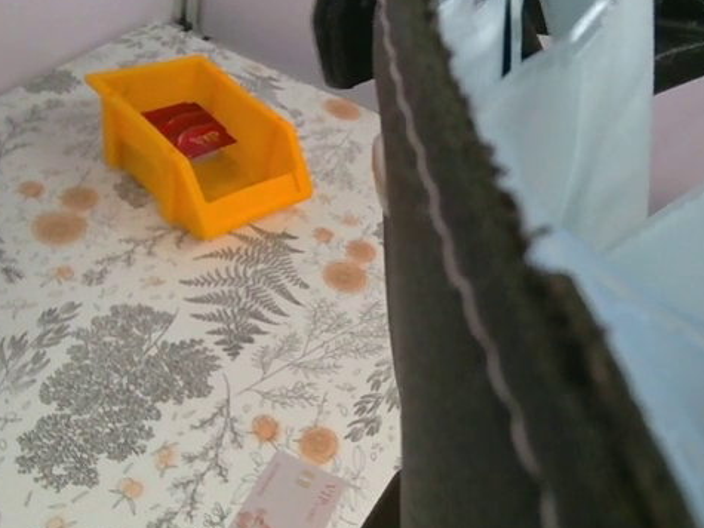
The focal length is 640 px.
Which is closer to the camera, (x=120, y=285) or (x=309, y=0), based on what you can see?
(x=120, y=285)

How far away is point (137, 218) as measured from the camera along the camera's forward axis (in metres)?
0.594

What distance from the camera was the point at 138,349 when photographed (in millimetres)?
494

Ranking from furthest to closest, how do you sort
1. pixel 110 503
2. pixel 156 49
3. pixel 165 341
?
1. pixel 156 49
2. pixel 165 341
3. pixel 110 503

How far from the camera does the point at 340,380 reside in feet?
1.670

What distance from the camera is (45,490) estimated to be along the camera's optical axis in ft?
1.345

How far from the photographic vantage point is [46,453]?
16.78 inches

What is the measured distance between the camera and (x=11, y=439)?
0.429 meters

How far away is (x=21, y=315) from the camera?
49.7 cm

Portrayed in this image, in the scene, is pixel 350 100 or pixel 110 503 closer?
pixel 110 503

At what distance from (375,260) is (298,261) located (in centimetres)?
7.4

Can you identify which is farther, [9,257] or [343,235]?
[343,235]

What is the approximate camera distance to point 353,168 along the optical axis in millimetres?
720

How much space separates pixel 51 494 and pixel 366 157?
18.21 inches

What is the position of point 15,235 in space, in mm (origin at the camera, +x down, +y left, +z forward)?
(-23, 264, 552)

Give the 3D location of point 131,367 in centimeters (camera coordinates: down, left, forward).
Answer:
(7.4, 15.5, 48.2)

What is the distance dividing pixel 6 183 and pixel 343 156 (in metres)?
0.320

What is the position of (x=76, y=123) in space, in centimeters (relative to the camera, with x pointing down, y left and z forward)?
(-13.7, 26.5, 67.1)

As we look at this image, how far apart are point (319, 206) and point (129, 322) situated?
224 mm

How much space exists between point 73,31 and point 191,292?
378 mm

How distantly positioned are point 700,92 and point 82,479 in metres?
0.738

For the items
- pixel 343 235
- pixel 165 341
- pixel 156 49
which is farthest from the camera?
pixel 156 49

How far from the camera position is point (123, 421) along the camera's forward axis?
1.479ft
